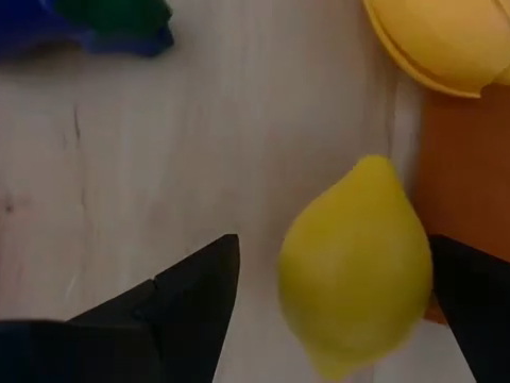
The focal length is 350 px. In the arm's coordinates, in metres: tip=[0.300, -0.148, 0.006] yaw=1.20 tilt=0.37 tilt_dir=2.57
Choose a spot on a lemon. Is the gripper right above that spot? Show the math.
Lemon: pixel (354, 261)
Where the gripper would land: (336, 255)
Gap right in the image ≈ 0.000 m
Gap up in the image ≈ 0.002 m
Image right, in the arm's axes = (cos(yaw), sin(yaw)) = (cos(1.20), sin(1.20)) = (0.362, 0.932)
Image up, in the arm's axes = (-sin(yaw), cos(yaw)) = (-0.932, 0.362)
Move = gap right · image right + gap up · image up = 0.000 · (0.362, 0.932) + 0.002 · (-0.932, 0.362) = (-0.002, 0.001) m
New position = tip + move = (0.300, -0.148) + (-0.002, 0.001) = (0.298, -0.147) m
Distance to move = √((-0.002)² + 0.001²) = 0.002 m
Lined up (within 0.02 m)? 0.002 < 0.02, so yes
